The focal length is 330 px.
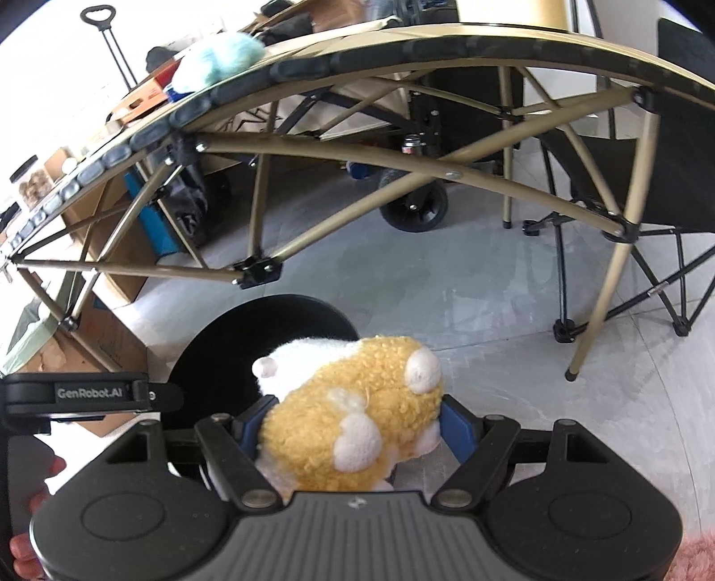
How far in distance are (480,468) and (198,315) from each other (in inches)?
34.22

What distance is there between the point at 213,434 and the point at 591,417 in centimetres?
56.0

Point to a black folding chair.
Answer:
[626,188]

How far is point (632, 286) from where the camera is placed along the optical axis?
1.823ft

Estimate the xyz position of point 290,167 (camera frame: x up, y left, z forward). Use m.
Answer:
(0.632, 0.282, 1.235)

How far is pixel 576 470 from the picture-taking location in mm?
58

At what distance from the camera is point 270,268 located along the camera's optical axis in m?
0.324

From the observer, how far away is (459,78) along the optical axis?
56.2 cm

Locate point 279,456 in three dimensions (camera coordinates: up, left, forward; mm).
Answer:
(-42, 25, 96)

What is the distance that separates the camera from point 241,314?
1.189 ft

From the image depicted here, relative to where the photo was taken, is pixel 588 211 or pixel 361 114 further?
pixel 361 114

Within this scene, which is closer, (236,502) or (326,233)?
(236,502)

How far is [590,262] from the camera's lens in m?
0.626

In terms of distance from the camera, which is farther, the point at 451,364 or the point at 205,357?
the point at 451,364

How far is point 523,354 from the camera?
1.768ft

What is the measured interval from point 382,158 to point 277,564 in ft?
0.810

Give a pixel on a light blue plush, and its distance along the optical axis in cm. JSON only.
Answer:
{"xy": [219, 56], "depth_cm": 21.3}

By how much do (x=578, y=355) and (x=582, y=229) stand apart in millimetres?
457

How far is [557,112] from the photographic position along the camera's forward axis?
0.630 ft

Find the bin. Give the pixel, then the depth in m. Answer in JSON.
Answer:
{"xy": [215, 358], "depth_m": 0.364}
